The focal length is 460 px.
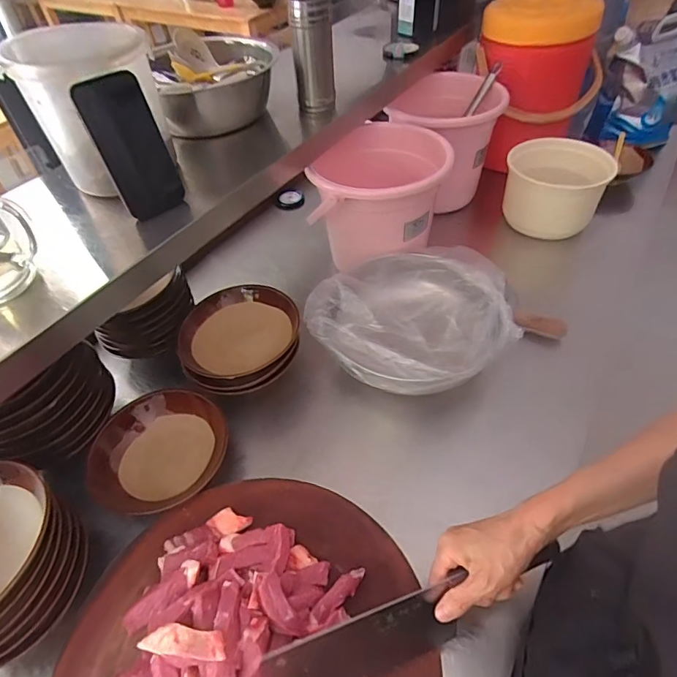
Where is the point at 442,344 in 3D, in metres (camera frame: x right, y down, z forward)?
(0.170, 0.010, 0.742)

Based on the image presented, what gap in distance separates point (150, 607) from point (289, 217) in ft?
2.836

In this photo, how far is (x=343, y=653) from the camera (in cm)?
40.4

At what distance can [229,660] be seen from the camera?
0.425 meters

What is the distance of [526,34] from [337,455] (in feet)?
3.123

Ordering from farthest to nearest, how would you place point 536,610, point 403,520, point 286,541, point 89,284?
point 89,284
point 403,520
point 286,541
point 536,610

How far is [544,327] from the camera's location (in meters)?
0.769

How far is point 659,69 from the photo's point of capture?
3.853 ft

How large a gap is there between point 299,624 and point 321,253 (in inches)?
29.11

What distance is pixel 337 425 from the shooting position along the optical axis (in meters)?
0.696

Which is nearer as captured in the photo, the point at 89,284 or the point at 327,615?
the point at 327,615

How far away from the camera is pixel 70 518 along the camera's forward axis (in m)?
0.524

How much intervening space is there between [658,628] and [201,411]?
56.9 centimetres

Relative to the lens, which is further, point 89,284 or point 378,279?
point 89,284

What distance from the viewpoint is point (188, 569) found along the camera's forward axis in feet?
1.609

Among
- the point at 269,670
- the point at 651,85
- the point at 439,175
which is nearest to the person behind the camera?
the point at 269,670

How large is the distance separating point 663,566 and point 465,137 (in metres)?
0.849

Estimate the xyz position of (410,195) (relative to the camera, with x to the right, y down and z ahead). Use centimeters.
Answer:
(11.4, -22.6, 71.9)

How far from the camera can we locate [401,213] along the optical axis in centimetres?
75.7

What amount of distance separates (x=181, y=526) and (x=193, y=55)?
0.723 metres

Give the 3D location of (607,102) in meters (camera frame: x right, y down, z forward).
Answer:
(0.735, -0.643, 1.243)

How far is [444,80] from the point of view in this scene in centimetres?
104.0

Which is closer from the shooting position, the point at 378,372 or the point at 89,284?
the point at 378,372
